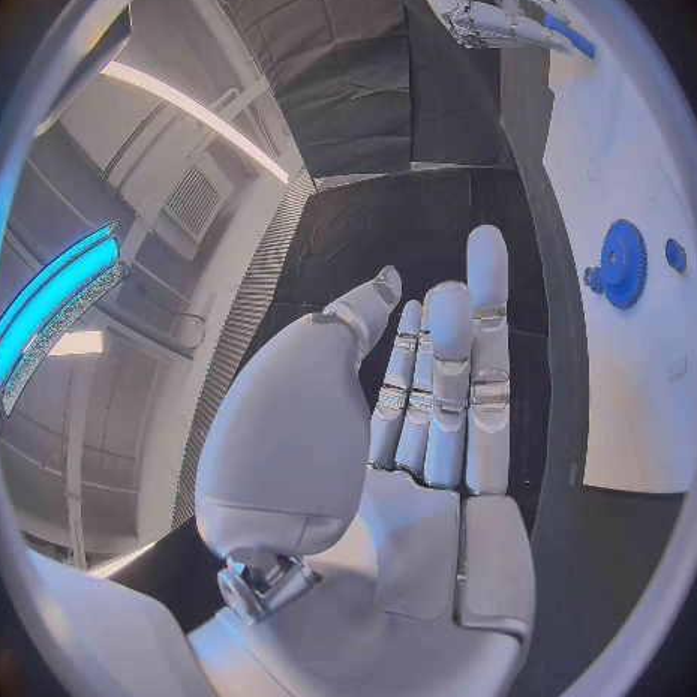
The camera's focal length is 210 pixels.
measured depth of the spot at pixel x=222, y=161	164.4 centimeters
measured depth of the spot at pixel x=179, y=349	135.3 centimeters
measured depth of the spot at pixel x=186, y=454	114.2 centimeters
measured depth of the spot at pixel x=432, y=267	81.8 centimeters
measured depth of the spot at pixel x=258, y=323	137.1 centimeters
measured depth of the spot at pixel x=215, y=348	143.6 centimeters
